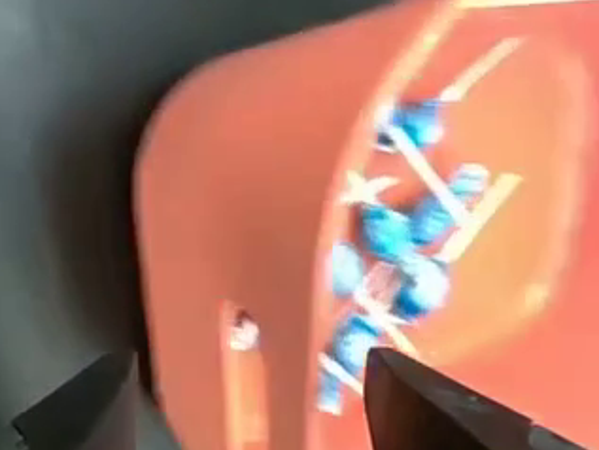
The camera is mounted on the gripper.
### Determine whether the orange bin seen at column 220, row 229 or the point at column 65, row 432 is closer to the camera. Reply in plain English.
The point at column 65, row 432 is closer to the camera.

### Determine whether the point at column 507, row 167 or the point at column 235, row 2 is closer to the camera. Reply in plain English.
The point at column 235, row 2 is closer to the camera.

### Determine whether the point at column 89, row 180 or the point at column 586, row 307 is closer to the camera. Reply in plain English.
The point at column 89, row 180 is closer to the camera.

